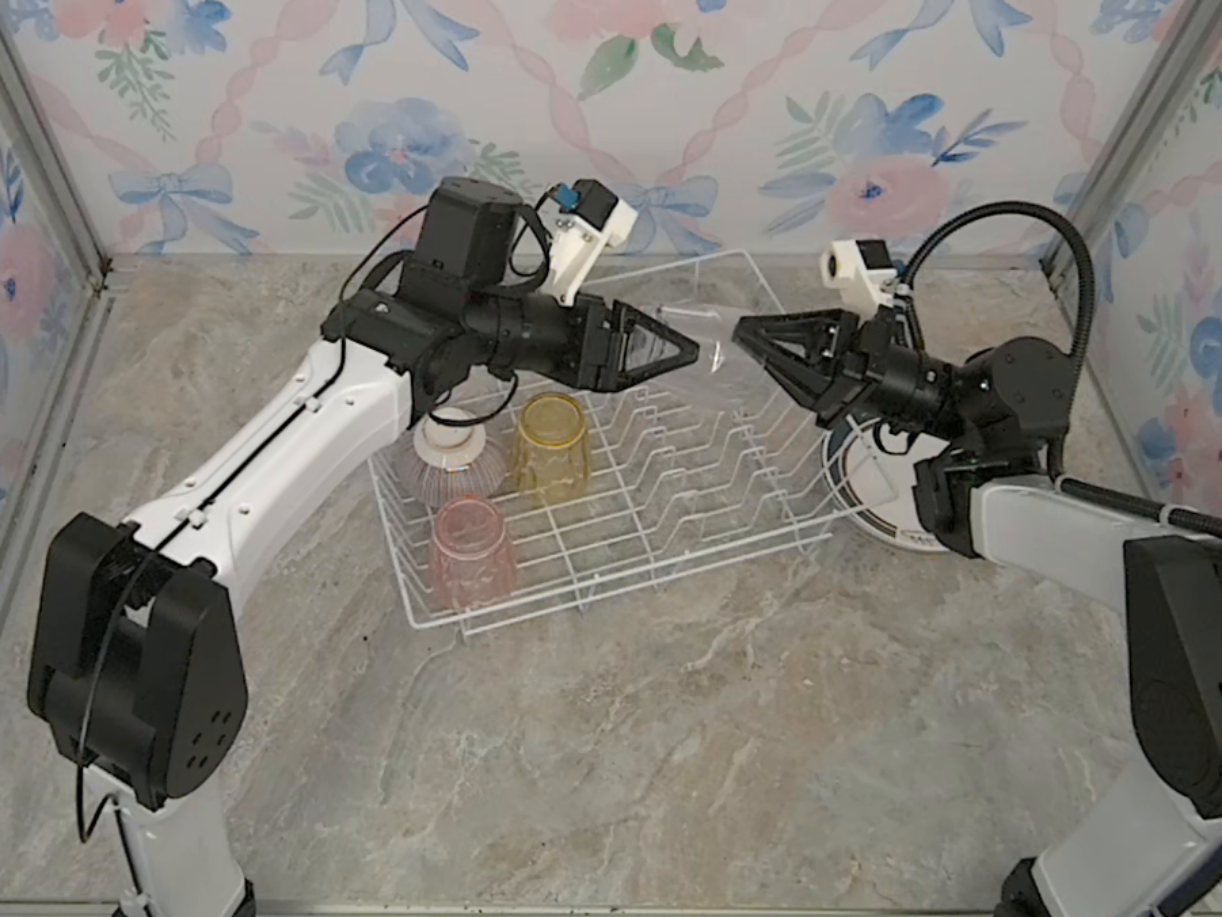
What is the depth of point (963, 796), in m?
0.846
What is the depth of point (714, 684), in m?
0.905
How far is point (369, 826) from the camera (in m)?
0.831
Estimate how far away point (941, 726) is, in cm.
88.5
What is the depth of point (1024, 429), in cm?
66.5
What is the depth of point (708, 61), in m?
1.063
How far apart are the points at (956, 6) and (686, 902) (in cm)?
86.6
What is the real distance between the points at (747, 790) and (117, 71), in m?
0.930
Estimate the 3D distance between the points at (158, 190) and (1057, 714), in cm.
107.3
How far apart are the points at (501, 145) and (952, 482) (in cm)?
63.4
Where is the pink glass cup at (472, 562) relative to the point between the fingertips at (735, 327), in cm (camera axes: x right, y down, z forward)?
-20.5, 19.8, 9.7
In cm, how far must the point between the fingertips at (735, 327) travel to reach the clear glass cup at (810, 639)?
33.3
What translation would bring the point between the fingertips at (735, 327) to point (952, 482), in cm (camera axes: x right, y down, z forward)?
14.5, 11.3, -4.9
